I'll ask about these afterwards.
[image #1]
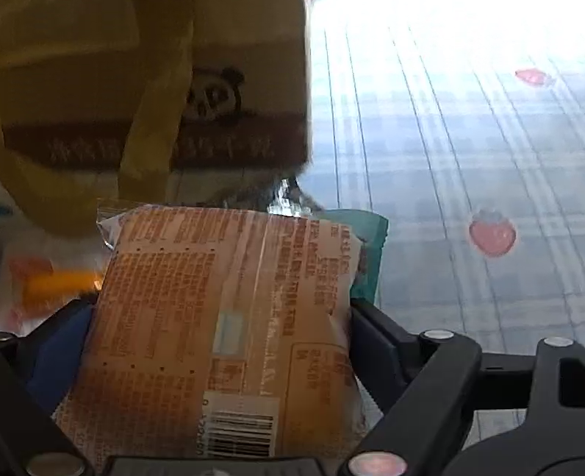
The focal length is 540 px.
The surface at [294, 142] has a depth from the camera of 11.1 in.
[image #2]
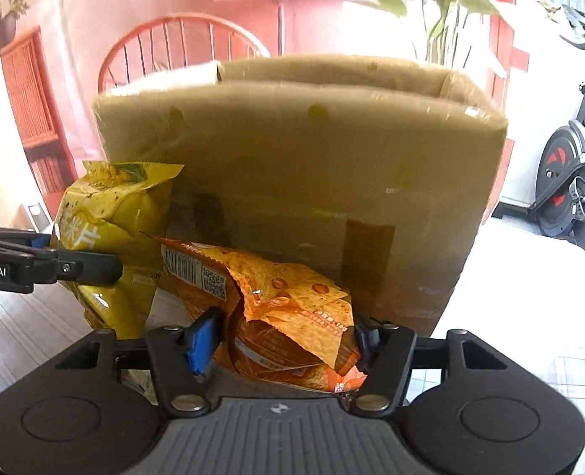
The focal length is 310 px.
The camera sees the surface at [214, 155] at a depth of 7.1 in.
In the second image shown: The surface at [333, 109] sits 5.4 in from the camera.
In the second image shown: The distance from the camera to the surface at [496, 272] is 13.1 in.
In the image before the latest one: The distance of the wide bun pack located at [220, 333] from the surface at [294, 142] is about 6.9 in.
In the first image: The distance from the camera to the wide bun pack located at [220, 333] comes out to 4.8 in.
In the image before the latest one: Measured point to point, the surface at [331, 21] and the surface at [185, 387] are 14.7 in apart.
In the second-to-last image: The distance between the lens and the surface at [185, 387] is 4.4 in.
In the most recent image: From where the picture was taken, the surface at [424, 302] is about 7.5 in away.
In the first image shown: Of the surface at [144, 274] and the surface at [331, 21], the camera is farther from the surface at [331, 21].
